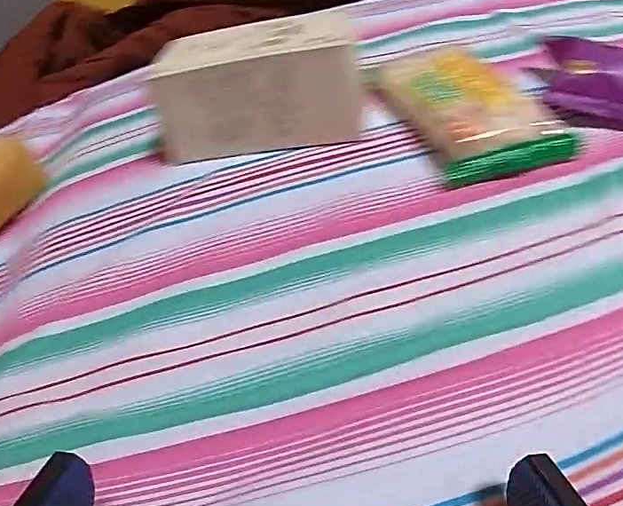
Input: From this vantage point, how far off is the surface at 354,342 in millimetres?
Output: I'd estimate 165 mm.
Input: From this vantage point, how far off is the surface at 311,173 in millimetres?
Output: I'd estimate 237 mm.
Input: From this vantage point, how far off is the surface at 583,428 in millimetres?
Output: I'd estimate 126 mm.
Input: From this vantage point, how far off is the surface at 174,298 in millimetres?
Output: I'd estimate 195 mm.
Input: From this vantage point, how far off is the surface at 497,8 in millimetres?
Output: I'd estimate 339 mm.
